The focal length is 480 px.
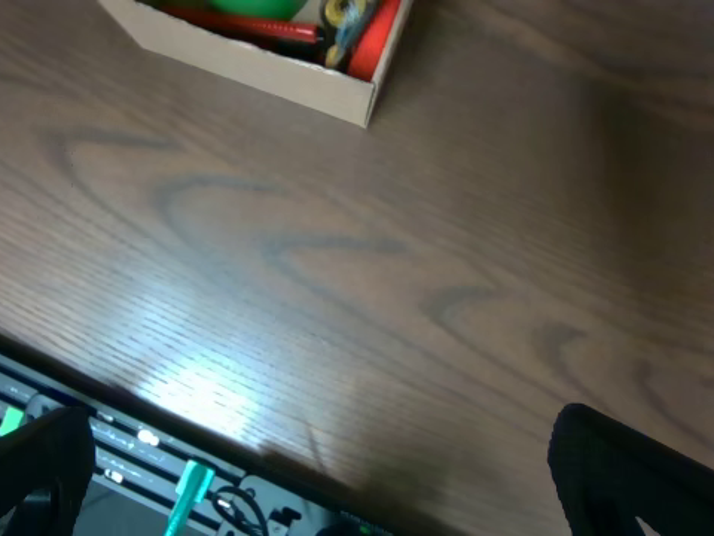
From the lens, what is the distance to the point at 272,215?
379 millimetres

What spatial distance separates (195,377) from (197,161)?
0.567 feet

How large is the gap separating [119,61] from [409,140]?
9.42 inches

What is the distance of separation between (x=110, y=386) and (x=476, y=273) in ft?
1.010

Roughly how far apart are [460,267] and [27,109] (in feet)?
1.212

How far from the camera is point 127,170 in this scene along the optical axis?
0.372 meters

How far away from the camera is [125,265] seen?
0.374 meters

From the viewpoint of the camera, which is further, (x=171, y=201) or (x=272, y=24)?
(x=171, y=201)

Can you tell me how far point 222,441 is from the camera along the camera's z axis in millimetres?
383

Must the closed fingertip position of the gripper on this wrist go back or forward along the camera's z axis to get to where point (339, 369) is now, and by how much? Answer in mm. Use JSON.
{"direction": "forward", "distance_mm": 291}

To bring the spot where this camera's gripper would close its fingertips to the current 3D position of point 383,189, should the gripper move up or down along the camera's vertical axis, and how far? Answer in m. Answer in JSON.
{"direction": "up", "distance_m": 0.096}

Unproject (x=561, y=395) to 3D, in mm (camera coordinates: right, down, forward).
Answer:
(161, 101, 395)

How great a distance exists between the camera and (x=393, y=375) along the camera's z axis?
0.388m

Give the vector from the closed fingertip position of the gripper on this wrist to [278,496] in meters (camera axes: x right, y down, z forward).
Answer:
(-0.051, 0.137, 0.264)

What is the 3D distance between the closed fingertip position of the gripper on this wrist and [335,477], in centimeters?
32.3

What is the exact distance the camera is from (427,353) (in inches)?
15.29

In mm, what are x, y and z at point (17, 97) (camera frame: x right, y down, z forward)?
(-274, -138, 365)

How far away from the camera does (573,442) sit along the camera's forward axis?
0.296 ft

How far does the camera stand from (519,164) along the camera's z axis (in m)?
0.387

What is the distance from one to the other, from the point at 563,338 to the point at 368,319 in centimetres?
15.4

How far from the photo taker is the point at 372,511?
39.1 cm

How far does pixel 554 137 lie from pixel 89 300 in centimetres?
39.1

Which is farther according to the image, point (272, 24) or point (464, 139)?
point (464, 139)

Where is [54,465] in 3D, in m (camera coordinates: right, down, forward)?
(-0.052, 0.034, 0.079)

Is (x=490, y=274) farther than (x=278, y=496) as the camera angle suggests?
Yes
